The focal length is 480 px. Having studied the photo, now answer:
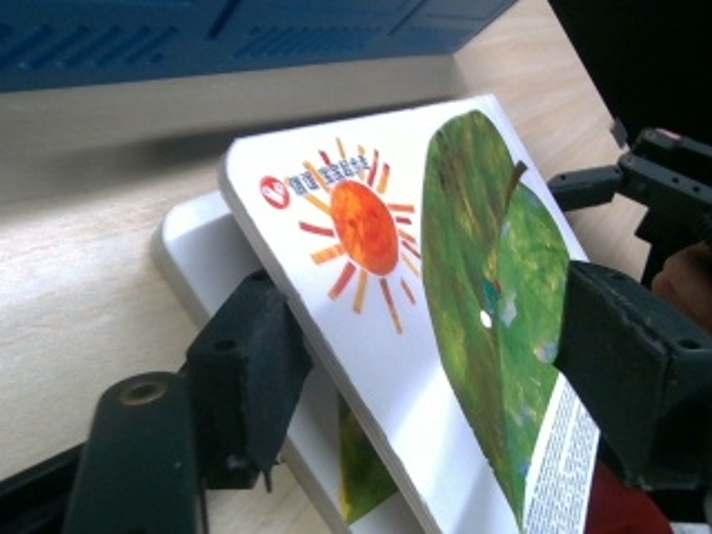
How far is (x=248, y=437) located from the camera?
0.208 ft

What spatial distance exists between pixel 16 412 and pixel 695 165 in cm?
28.2

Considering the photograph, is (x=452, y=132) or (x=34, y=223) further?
(x=452, y=132)

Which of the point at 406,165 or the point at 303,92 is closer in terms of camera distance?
the point at 406,165

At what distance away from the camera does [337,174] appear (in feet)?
0.312

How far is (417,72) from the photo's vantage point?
0.217 meters

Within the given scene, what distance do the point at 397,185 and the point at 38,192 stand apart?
0.072 metres

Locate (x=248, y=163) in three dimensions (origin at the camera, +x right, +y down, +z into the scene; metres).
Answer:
(-0.017, -0.017, 0.079)

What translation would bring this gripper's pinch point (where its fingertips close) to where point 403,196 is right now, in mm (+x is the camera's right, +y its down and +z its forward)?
(-6, -23, 2)

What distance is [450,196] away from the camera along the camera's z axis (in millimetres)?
144

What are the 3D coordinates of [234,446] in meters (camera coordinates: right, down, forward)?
(-0.016, 0.023, 0.064)

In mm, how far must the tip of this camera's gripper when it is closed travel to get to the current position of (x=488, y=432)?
37

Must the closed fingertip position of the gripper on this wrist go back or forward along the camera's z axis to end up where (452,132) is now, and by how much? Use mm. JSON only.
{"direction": "forward", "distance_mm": 51}

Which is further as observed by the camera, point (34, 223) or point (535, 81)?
point (535, 81)

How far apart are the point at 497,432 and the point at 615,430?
0.046 meters

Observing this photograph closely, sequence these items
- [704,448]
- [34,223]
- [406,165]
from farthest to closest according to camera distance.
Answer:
1. [406,165]
2. [34,223]
3. [704,448]

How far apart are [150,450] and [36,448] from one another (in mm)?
42

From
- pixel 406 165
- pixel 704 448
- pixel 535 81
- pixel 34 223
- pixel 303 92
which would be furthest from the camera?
pixel 535 81

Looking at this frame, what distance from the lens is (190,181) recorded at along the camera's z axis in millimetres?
117

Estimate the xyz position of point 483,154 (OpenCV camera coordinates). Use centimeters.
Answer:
(4.8, -4.2, 17.7)

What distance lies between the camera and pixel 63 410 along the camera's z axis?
0.084 m

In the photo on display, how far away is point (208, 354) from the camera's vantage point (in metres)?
0.062

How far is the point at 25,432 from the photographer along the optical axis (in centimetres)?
7.9

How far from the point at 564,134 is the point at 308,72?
23.9 centimetres

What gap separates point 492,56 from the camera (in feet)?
0.954

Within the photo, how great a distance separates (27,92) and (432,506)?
0.111 meters

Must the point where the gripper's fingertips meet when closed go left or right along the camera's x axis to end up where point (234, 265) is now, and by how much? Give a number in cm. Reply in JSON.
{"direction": "left", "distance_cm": 4.3}
